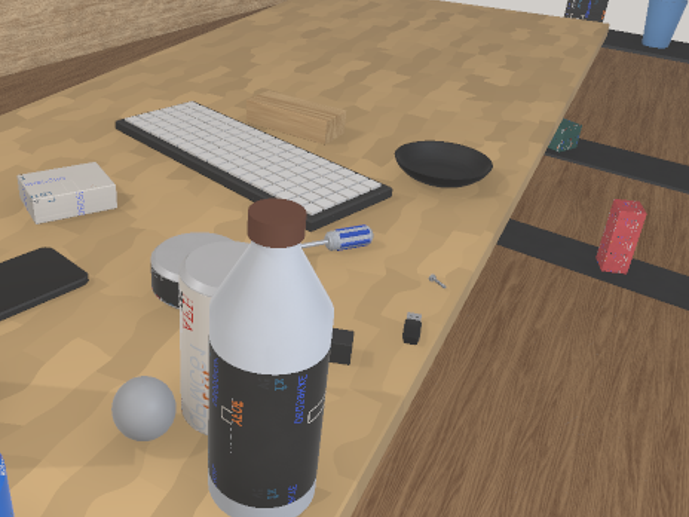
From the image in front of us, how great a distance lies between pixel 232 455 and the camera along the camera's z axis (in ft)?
1.40

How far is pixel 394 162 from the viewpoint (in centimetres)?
94.2

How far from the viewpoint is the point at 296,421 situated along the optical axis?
0.41 m

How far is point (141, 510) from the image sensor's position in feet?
1.47

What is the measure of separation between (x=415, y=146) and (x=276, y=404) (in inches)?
23.23

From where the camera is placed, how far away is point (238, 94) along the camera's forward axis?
3.667ft

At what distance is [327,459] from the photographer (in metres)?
0.50

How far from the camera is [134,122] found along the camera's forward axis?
942 millimetres

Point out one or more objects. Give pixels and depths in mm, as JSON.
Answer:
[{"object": "screwdriver", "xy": [345, 238], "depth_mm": 733}, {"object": "keyboard", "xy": [254, 162], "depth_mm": 865}]

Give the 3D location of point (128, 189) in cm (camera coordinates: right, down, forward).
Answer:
(-24.0, -7.7, 81.5)

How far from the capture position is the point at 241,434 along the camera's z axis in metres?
0.42

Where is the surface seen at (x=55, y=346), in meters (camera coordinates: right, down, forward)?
(-0.226, 0.070, 0.570)
